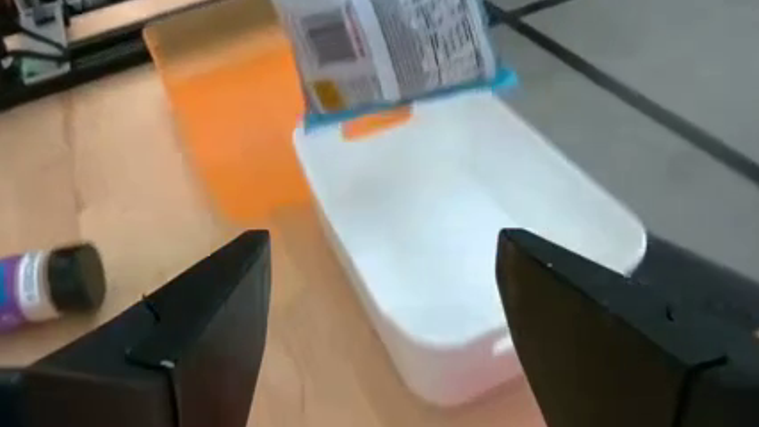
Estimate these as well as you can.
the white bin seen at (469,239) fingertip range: 309 millimeters.
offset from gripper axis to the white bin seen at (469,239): 89 millimeters right / 142 millimeters down.
